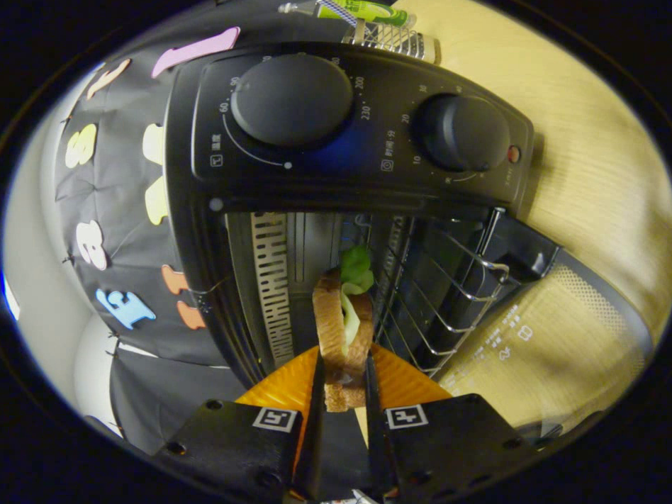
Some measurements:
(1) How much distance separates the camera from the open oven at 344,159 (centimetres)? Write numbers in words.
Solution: eight centimetres
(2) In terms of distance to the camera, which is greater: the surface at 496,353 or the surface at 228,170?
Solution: the surface at 496,353
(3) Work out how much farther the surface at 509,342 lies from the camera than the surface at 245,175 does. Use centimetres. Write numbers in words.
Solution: five centimetres
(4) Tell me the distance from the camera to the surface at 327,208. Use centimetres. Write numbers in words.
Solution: nine centimetres
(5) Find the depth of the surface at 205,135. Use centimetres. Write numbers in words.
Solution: six centimetres
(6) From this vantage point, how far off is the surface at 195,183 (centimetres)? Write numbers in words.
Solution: seven centimetres
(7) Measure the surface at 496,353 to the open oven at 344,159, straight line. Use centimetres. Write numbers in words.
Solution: nineteen centimetres
